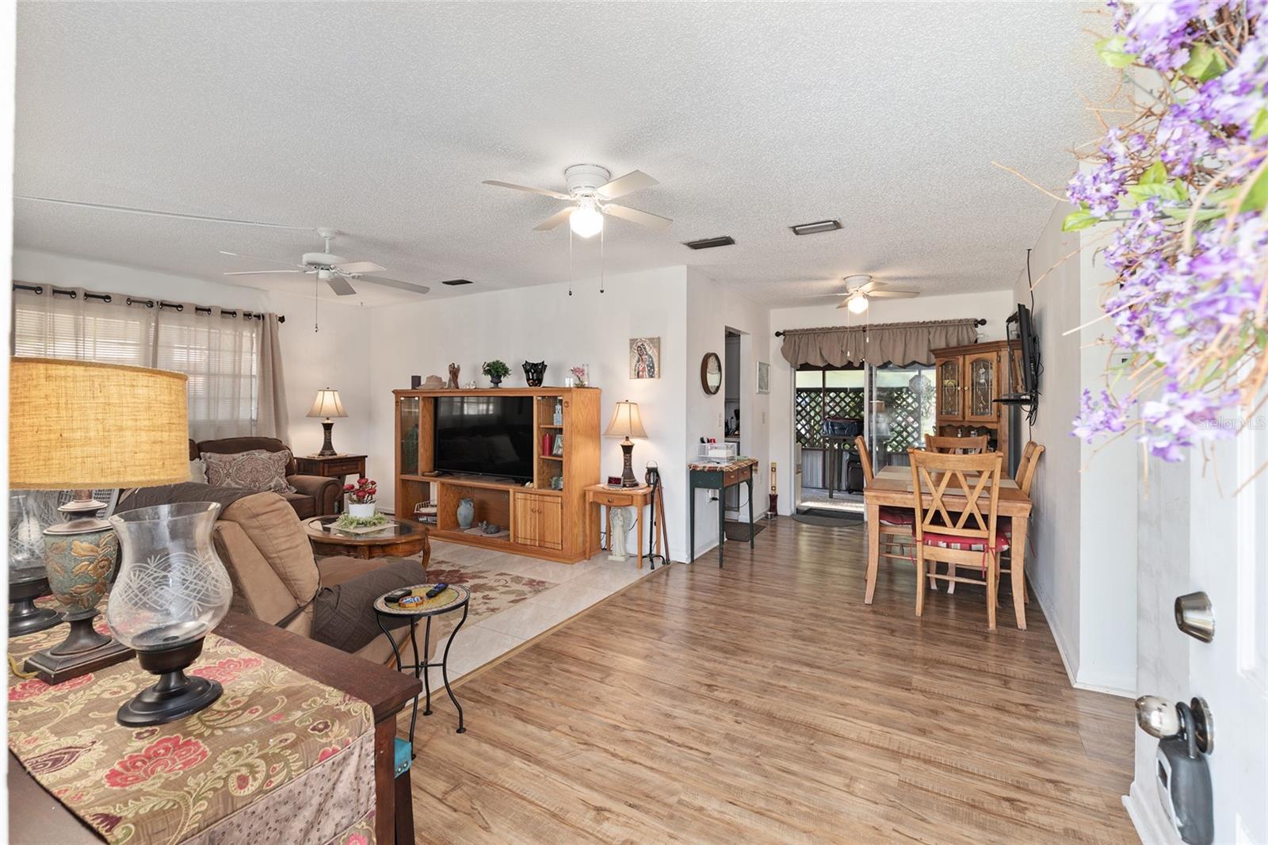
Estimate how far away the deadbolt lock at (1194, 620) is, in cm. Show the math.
Edges: (1200, 590), (1201, 642)
Actual span ≈ 6.8 cm
Span in pixels = sqrt((1201 - 1200)^2 + (642 - 590)^2) = 52 px
Focal length ≈ 530 px
Distance = focal length * actual span / span in pixels = 530 * 6.8 / 52 = 69.3 cm
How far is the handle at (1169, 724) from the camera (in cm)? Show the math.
Edges: (1137, 724), (1213, 724)
Actual span ≈ 10.1 cm
Span in pixels = 1213 - 1137 = 76 px
Distance = focal length * actual span / span in pixels = 530 * 10.1 / 76 = 70.4 cm
